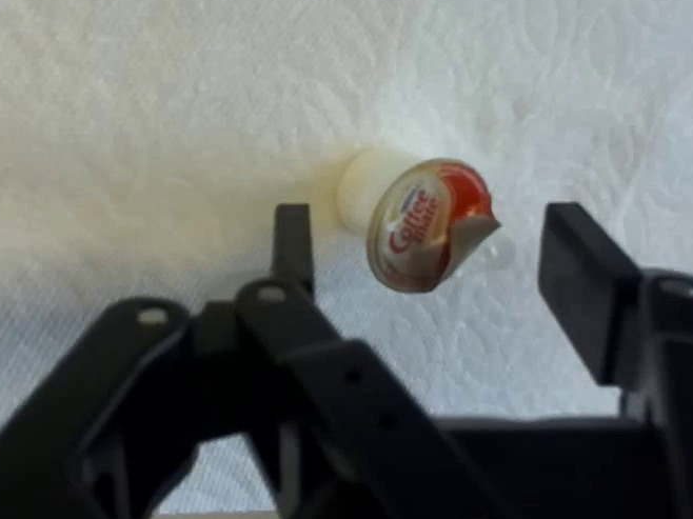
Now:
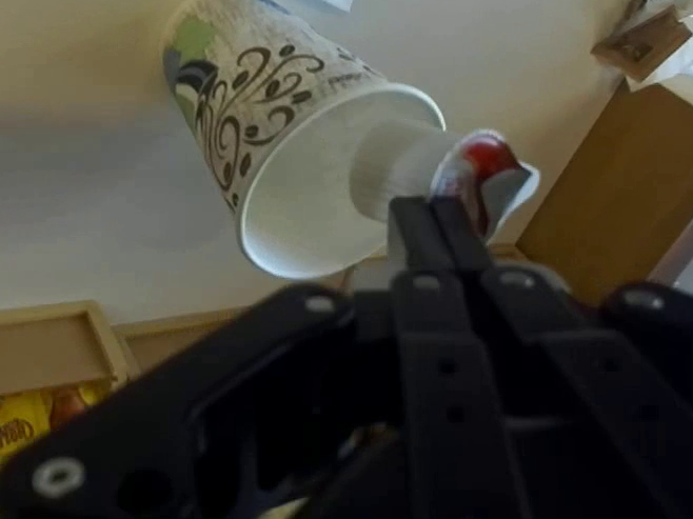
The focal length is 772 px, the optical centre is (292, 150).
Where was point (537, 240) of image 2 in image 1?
out of view
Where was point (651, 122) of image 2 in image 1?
out of view
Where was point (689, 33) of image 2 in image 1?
out of view
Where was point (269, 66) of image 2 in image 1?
out of view
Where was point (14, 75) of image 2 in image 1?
out of view
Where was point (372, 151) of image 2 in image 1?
moved
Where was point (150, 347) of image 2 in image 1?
out of view
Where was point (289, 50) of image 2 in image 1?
out of view
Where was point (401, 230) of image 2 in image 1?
on the gripper
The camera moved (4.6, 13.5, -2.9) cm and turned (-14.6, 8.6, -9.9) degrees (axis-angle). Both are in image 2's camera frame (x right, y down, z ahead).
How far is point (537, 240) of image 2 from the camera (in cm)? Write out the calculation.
Same point in image 1: out of view, so can't triangulate
Estimated depth ≈ 63.6 cm
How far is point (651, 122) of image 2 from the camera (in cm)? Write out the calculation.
Same point in image 1: out of view, so can't triangulate
Estimated depth ≈ 54.8 cm
